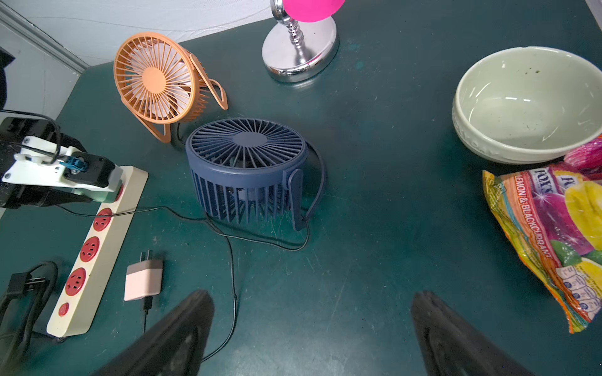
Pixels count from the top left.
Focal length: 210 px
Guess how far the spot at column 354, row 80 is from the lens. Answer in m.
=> I'd say 0.351 metres.
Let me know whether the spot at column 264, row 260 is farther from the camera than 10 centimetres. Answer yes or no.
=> Yes
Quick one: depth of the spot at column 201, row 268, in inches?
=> The camera is 12.1 inches from the spot at column 201, row 268.
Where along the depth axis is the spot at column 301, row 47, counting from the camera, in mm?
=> Estimated at 378 millimetres.
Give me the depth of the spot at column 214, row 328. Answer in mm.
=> Around 270 millimetres.
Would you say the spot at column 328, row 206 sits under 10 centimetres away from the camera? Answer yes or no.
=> No
